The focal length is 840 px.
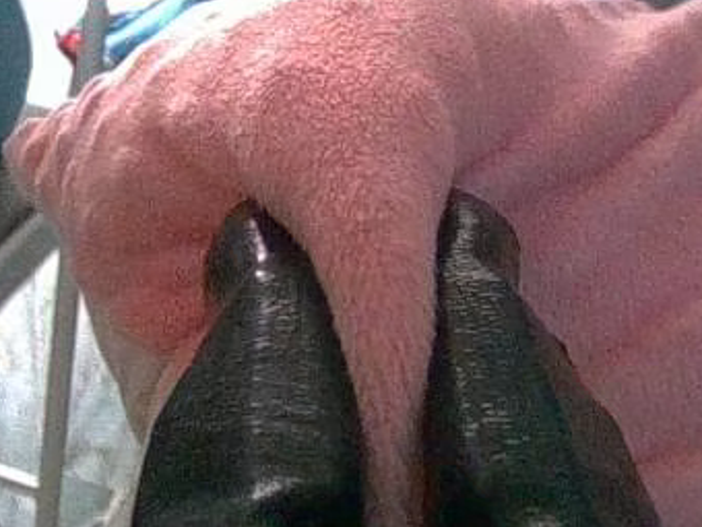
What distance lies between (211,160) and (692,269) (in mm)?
65

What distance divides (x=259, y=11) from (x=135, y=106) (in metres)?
0.022

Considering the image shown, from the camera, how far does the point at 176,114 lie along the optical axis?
100mm

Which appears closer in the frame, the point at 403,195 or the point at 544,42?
the point at 403,195

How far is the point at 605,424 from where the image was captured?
66mm

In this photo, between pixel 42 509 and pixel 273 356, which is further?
pixel 42 509

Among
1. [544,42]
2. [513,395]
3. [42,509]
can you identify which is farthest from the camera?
[42,509]

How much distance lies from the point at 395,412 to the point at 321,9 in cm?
5.3

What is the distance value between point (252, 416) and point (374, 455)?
10 mm

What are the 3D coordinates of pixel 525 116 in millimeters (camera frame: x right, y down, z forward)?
(24, -20, 115)

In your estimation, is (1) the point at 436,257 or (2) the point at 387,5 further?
(2) the point at 387,5

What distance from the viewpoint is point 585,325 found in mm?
109

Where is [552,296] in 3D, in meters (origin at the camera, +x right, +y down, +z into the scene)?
(0.025, 0.004, 0.109)

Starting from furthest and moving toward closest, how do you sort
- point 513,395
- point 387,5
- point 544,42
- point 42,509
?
point 42,509, point 544,42, point 387,5, point 513,395

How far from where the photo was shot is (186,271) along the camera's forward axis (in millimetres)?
111

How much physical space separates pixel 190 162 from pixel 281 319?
1.51 inches

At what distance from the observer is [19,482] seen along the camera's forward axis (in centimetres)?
75.4

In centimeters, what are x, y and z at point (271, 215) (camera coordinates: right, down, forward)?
(-0.8, -0.5, 8.0)

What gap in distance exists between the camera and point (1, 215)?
65.8 cm

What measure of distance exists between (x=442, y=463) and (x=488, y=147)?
5.8cm

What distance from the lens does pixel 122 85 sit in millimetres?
120

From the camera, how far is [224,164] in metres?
0.092

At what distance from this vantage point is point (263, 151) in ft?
0.267
